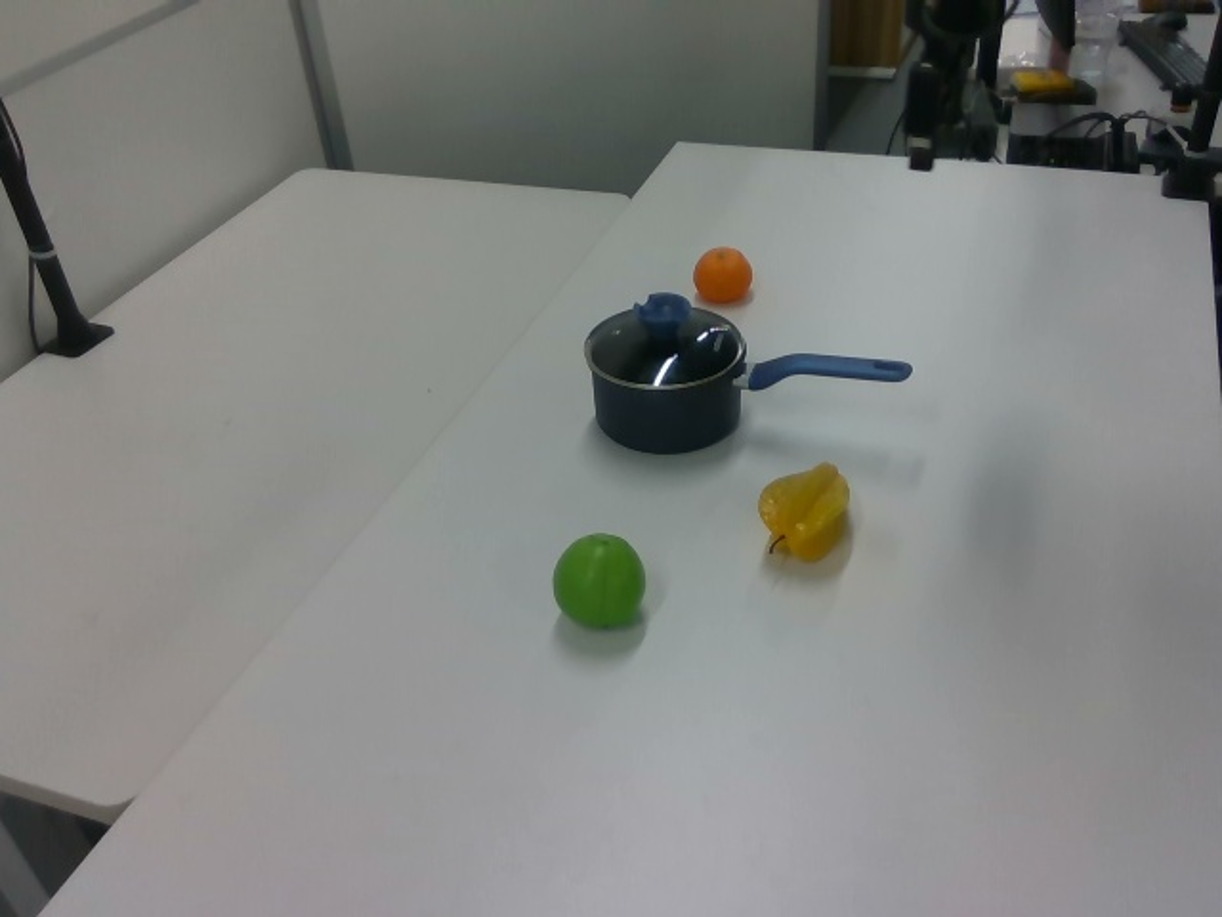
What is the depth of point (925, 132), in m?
0.983
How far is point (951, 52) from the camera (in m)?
0.981
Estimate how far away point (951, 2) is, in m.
0.942
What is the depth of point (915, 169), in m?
1.034
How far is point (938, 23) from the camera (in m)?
0.956
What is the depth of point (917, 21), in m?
0.967
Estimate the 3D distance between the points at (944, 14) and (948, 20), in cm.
0.6
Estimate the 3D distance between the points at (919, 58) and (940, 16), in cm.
5.2
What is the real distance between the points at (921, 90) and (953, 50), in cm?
5.5
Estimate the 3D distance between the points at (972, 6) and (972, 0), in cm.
0.5
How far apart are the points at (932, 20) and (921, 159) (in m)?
0.117
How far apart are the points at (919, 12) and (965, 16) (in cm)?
3.7
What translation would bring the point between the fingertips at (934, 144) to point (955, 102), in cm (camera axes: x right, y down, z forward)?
2.2, -4.2, 1.1
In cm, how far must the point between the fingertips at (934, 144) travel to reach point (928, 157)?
5.4
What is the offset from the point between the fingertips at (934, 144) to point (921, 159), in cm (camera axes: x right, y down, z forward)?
-2.4, 2.5, -4.4
